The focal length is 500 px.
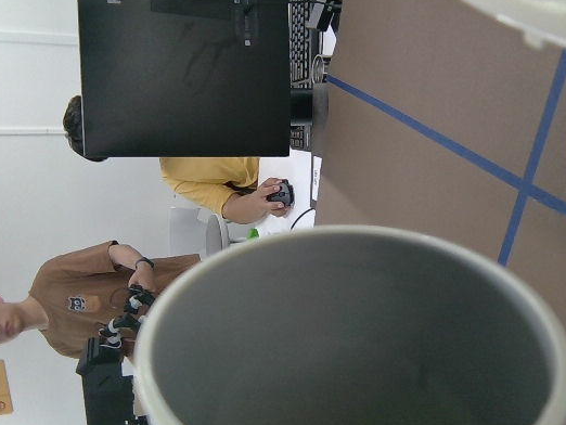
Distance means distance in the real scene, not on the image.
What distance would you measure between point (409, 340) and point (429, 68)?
0.42 metres

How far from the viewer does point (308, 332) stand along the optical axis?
144 mm

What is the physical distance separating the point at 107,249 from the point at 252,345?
200.5cm

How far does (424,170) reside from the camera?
52.1cm

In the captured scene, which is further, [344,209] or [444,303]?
[344,209]

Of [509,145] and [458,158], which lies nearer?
[509,145]

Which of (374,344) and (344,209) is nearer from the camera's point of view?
(374,344)

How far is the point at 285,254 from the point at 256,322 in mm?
21

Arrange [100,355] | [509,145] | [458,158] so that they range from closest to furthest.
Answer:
[509,145] < [458,158] < [100,355]

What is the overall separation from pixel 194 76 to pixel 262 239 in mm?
676

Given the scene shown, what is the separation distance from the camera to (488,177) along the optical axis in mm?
431

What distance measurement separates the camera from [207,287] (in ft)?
0.41

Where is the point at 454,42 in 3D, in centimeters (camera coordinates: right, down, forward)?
(16.1, -15.9, 46.3)

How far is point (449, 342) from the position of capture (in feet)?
0.42

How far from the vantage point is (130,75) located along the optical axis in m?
0.73

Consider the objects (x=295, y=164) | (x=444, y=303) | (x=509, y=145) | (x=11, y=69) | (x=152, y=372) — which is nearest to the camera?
(x=152, y=372)

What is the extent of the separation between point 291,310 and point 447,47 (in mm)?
412

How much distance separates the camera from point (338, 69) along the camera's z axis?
70.4 cm

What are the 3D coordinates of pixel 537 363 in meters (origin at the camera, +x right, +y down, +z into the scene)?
(0.053, 0.032, 0.103)

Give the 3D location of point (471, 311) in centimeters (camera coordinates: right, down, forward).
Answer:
(4.6, 2.4, 12.0)

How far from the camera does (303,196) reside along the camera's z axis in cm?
117.6

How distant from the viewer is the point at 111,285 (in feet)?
6.62

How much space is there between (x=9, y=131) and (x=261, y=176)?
1.53 metres
